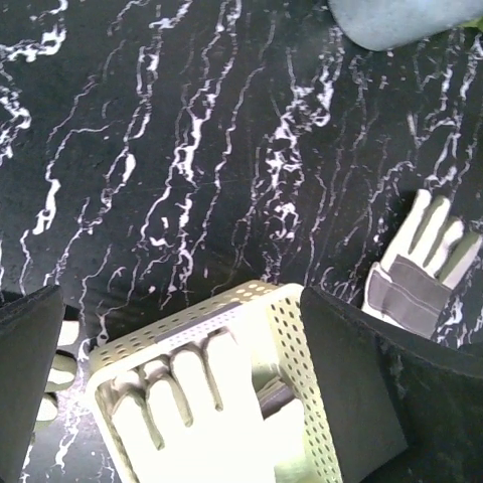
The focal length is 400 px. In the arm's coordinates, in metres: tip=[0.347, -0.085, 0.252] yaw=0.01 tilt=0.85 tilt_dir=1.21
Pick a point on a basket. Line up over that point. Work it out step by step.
Basket: pixel (277, 339)
Where the gripper would land: (89, 243)
Error right in the picture ≈ 0.196 m
Error up in the picture ≈ -0.111 m
Picture right, in the arm's axes = (cos(yaw), sin(yaw)) = (cos(0.01), sin(0.01)) = (1.000, 0.010)
Picture up, in the arm's axes = (-sin(yaw), cos(yaw)) = (-0.010, 1.000)
Move = error right * picture right + error up * picture up = 0.196 * (1.000, 0.010) + (-0.111) * (-0.010, 1.000) = (0.197, -0.109) m
New position = tip + move = (0.347, -0.085) + (0.197, -0.109) = (0.544, -0.194) m
Distance to move = sqrt(0.197^2 + (-0.109)^2) = 0.225 m
Lined up before the move (within 0.02 m)? 0.225 >= 0.02, so no
